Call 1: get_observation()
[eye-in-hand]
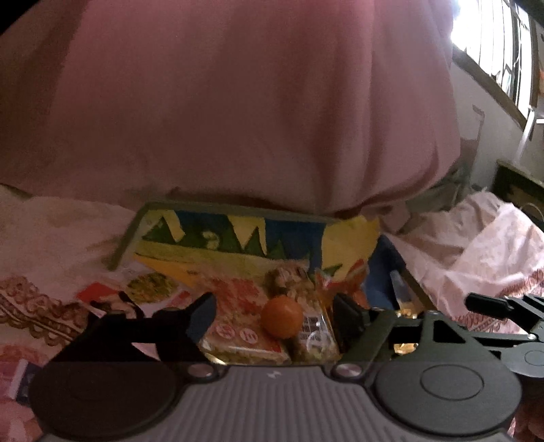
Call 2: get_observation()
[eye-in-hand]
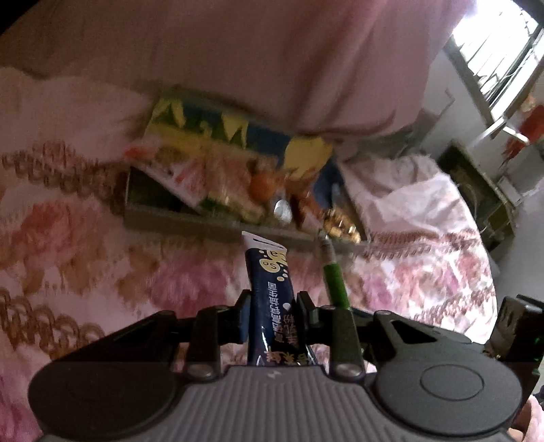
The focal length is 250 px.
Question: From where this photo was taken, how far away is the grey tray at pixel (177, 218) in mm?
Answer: Around 238 mm.

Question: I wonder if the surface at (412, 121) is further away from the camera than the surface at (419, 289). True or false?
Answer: True.

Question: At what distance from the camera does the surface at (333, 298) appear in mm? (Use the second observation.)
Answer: Around 226 mm.

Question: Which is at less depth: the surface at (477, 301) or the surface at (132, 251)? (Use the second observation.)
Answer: The surface at (132, 251).

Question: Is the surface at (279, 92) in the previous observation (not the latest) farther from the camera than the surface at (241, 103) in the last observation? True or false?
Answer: False.

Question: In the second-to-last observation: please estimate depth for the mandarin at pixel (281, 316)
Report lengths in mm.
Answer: Around 185 mm.

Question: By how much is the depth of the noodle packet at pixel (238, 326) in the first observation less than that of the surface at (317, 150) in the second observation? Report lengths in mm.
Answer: 319 mm.

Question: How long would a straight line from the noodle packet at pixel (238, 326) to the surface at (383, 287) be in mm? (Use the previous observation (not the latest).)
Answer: Around 220 mm.

